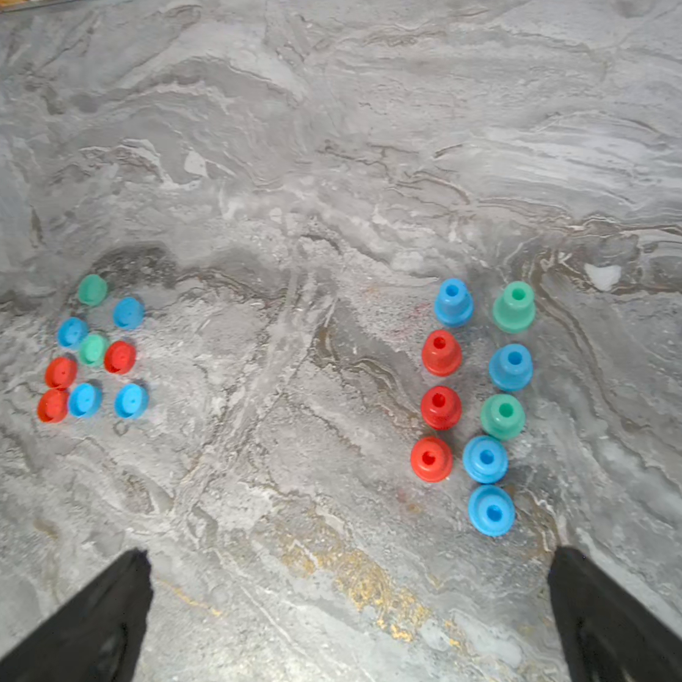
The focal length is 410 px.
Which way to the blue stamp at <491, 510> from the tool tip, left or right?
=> right
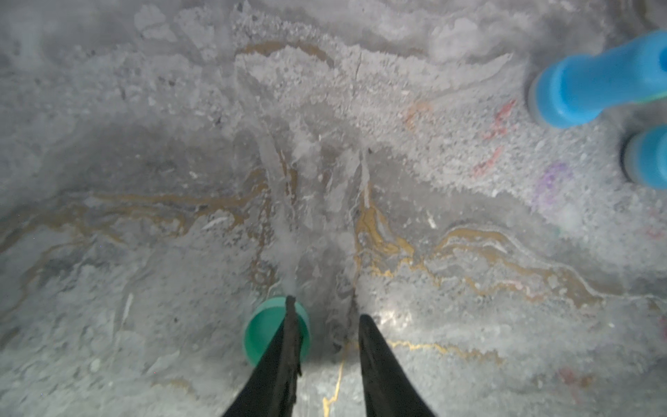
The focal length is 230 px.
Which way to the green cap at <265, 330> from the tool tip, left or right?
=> left
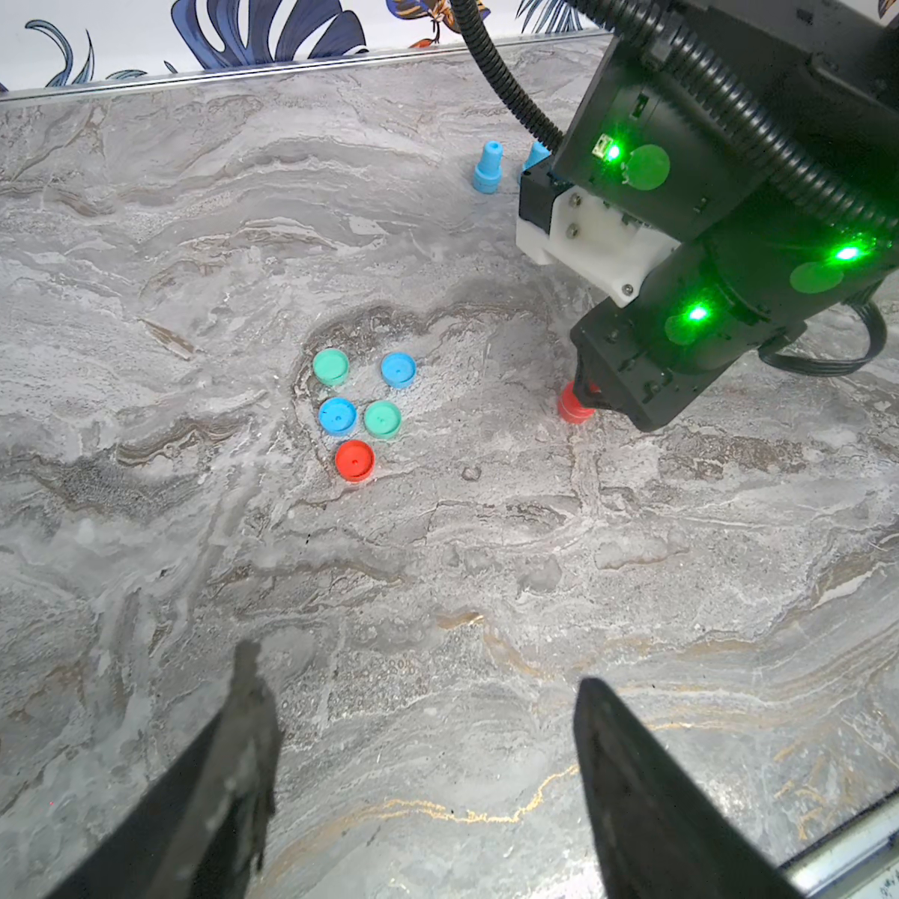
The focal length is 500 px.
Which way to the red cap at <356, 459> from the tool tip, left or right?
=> left
